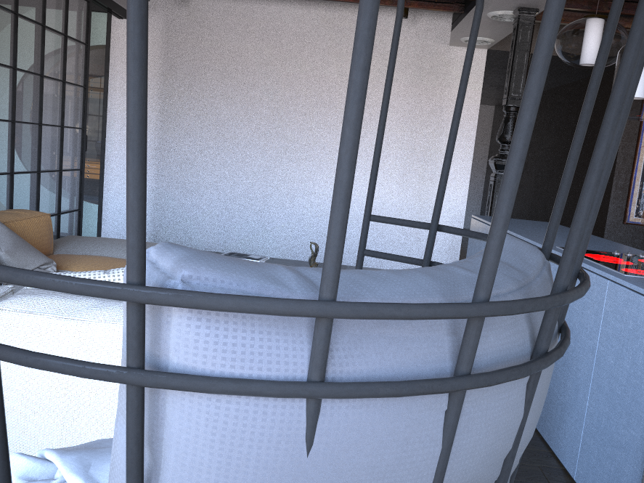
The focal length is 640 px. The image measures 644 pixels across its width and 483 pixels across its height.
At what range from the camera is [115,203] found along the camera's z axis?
7.05 metres

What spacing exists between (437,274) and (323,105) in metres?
6.46

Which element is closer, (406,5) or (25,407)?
(25,407)

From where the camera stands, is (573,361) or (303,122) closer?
(573,361)

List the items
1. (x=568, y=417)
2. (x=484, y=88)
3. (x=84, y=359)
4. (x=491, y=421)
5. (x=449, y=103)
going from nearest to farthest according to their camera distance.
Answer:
(x=491, y=421), (x=84, y=359), (x=568, y=417), (x=449, y=103), (x=484, y=88)

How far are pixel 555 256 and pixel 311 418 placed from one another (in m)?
0.45

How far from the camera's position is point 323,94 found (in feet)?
22.5

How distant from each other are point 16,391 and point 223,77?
5.44 meters

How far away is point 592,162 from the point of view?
53 cm

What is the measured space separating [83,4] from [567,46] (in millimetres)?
4258

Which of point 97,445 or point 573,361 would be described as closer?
point 97,445

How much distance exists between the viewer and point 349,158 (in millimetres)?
386

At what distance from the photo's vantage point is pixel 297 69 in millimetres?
6820

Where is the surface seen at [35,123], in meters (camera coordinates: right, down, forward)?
(-2.22, -0.91, 4.97)

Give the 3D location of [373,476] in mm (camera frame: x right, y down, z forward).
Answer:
(37, 170, 463)

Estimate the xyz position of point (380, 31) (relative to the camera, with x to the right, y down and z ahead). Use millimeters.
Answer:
(603, -2183, 6751)

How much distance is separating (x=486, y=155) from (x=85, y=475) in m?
12.6

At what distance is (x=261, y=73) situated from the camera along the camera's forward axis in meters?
6.84

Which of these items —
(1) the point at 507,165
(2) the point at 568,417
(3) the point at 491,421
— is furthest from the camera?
(2) the point at 568,417

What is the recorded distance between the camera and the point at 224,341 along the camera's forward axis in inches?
16.4

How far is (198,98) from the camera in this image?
6883 mm

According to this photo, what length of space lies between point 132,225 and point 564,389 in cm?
267

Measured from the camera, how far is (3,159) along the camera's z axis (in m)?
4.56
